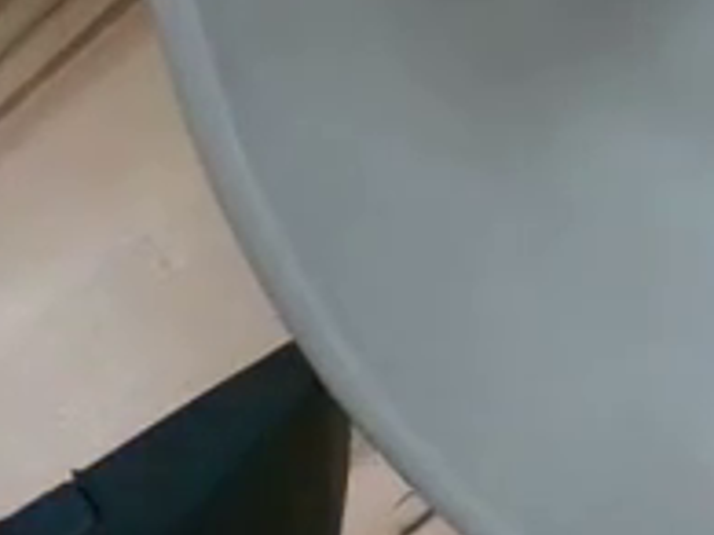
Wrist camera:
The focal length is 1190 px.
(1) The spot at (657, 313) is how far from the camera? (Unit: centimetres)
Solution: around 12.1 centimetres
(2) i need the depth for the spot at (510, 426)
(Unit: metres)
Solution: around 0.102 metres
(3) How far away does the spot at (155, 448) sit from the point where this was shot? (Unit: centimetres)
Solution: around 8.4 centimetres
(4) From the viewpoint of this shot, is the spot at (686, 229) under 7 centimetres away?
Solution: no
